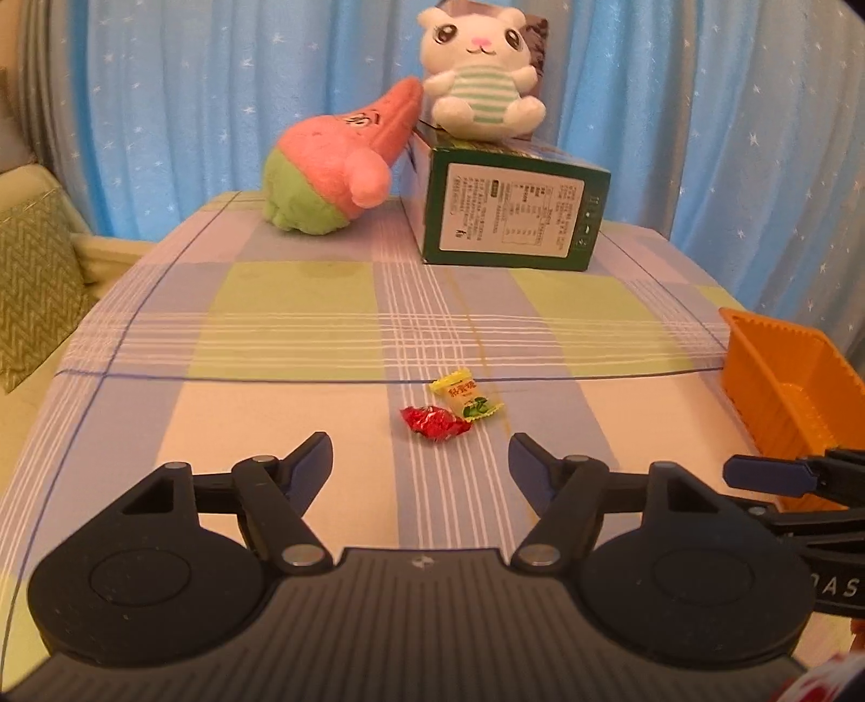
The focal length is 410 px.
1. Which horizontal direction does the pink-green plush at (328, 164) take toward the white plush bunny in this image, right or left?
right
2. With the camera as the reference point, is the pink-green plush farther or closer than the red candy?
farther
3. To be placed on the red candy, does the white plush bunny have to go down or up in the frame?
down
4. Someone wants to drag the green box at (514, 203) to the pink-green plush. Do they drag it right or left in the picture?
left
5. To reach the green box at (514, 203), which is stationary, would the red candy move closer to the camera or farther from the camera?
farther
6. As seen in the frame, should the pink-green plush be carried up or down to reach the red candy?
down
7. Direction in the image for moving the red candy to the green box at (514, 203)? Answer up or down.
up
